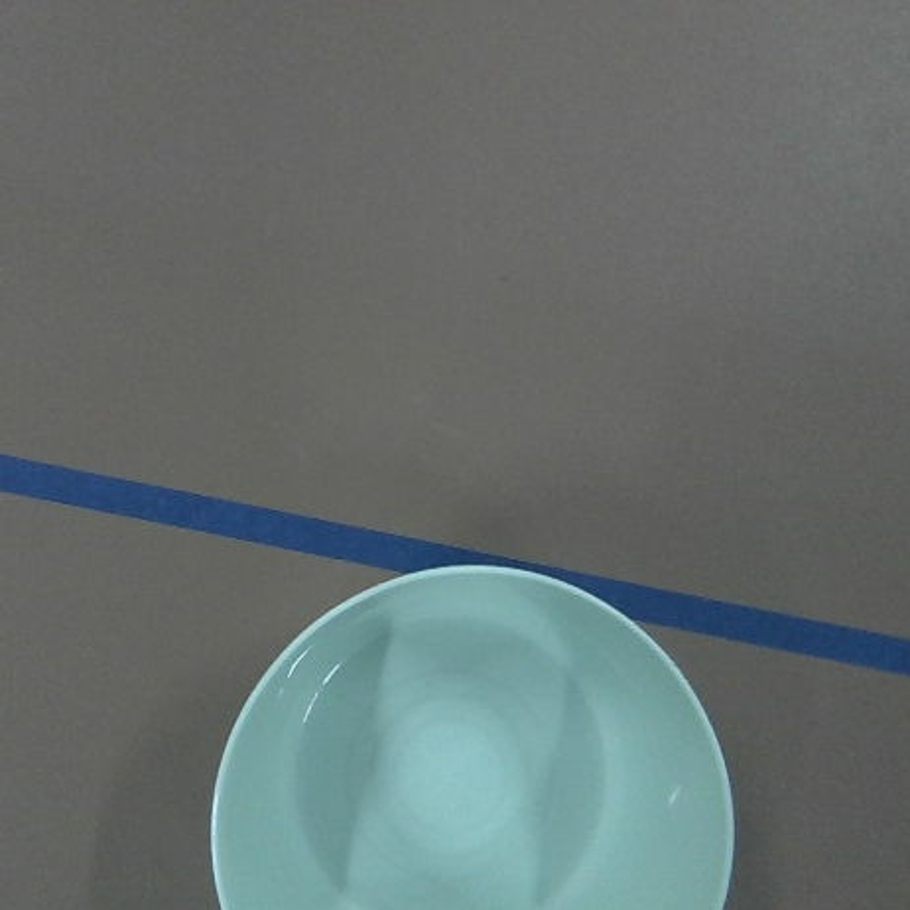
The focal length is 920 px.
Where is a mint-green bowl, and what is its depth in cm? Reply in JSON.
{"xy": [473, 763], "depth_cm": 24.5}
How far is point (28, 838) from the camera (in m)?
0.246
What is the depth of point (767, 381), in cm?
25.6
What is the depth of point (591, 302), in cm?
25.5
